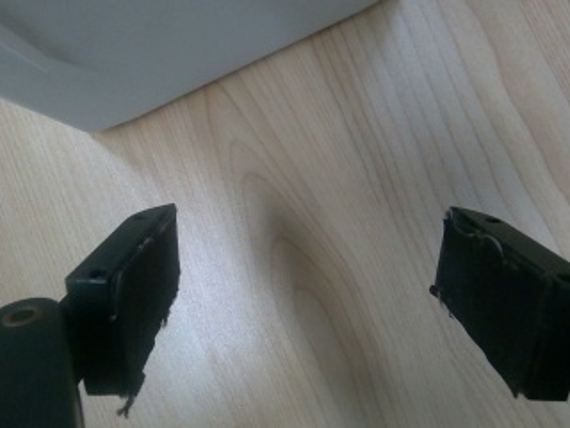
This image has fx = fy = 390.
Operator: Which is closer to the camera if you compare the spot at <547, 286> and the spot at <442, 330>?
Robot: the spot at <547, 286>
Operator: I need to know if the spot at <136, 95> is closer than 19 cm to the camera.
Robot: yes
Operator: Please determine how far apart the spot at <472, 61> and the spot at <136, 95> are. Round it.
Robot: roughly 14 cm
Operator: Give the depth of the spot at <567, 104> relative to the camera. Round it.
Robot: roughly 16 cm
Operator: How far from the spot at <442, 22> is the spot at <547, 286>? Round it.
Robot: roughly 13 cm
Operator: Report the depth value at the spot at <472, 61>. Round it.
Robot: roughly 16 cm
